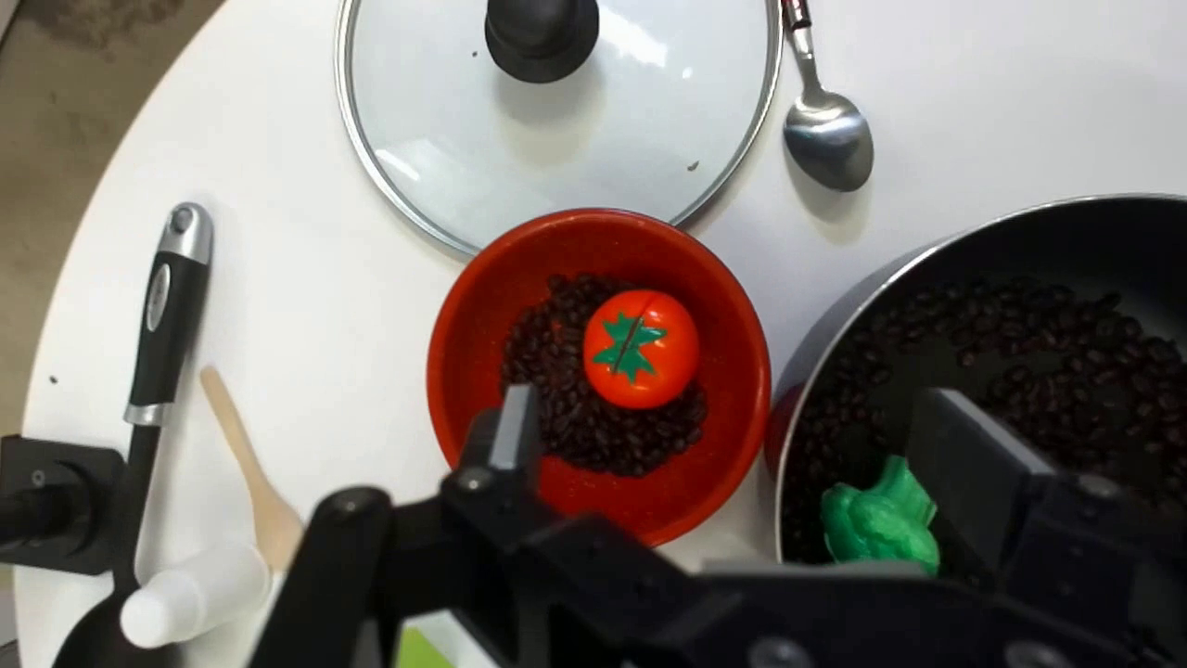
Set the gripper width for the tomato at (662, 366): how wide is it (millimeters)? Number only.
57

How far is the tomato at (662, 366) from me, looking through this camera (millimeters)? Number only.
322

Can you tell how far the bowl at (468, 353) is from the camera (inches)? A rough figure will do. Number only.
14

